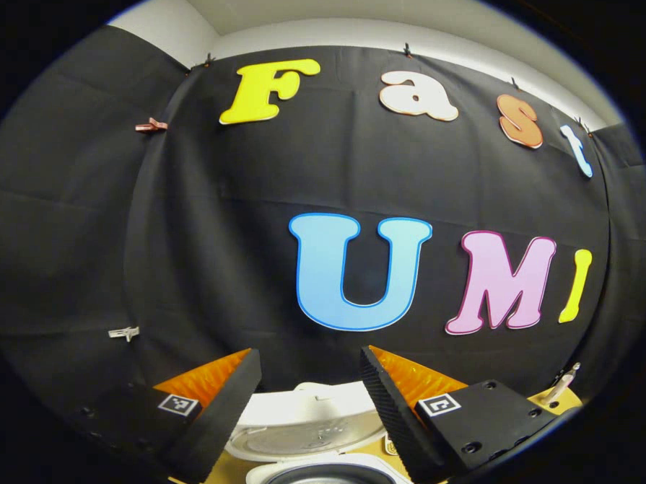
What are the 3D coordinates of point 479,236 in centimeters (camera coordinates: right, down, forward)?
(39.3, -1.5, 48.1)

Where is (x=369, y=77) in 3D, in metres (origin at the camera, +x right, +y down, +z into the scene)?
(0.158, -0.577, 0.529)

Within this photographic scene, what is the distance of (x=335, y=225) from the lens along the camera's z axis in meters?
0.533

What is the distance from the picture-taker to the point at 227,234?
1.820ft

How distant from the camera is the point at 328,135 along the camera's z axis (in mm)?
535

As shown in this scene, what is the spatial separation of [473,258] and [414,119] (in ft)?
1.432

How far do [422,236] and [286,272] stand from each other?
337mm

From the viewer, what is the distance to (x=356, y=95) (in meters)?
0.530

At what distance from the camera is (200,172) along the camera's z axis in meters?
0.553

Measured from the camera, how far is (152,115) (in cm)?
49.8

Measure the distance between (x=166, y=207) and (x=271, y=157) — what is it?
0.349m

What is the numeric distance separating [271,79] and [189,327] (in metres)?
0.888

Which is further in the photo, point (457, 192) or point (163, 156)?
point (163, 156)

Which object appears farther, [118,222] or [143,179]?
[143,179]

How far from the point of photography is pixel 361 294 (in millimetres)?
509

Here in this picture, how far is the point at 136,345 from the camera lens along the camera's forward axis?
0.471 metres

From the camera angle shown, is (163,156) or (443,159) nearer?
(443,159)
